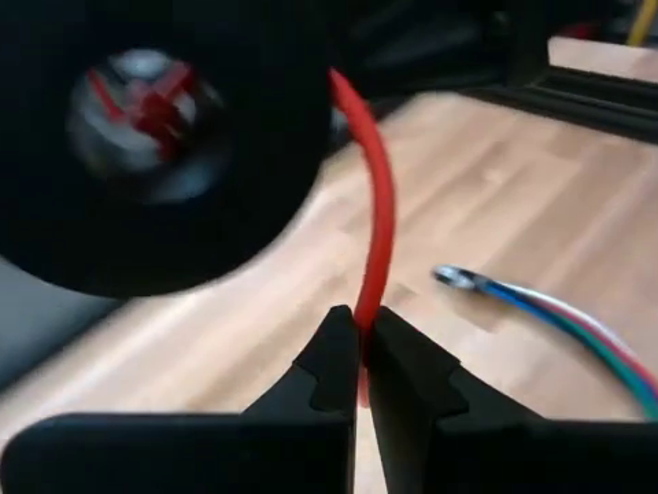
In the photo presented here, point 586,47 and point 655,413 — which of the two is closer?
point 655,413

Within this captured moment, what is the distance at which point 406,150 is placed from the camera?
0.527 m

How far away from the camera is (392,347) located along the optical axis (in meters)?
0.080

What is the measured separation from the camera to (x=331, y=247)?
43.9 cm

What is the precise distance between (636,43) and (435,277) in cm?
62.7

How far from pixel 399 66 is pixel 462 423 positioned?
0.090 m

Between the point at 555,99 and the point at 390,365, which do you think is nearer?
the point at 390,365

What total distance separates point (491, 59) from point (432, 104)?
0.497 metres

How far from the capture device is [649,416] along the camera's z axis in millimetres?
278

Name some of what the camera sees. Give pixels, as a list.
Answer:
- red cord (380, 221)

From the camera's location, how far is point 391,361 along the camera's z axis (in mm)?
76

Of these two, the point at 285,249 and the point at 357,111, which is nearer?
the point at 357,111

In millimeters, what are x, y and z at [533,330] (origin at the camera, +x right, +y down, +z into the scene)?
(151, 62, 334)

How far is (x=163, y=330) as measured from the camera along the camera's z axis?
40.6cm

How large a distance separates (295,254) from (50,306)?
1.713 meters

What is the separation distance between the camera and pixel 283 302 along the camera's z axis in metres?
0.402

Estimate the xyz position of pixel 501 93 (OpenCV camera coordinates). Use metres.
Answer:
(0.208, -0.185, 0.547)

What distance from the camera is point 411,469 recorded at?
6.7cm
